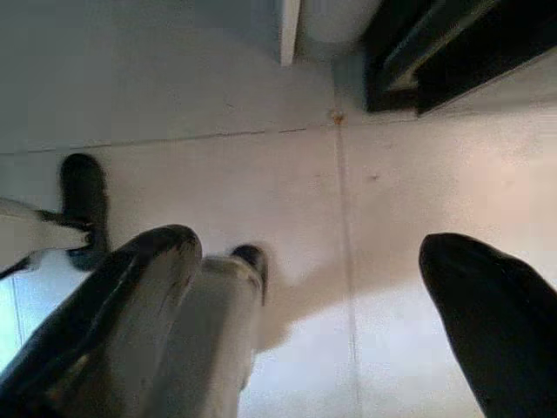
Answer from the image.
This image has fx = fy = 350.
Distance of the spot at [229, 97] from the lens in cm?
Close to 59.1 cm.
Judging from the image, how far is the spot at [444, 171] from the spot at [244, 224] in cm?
I get 35.7 cm.
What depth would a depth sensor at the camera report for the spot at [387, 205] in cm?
That's 61.3 cm.
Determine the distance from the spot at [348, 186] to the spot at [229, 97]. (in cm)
The distance is about 25.4 cm.
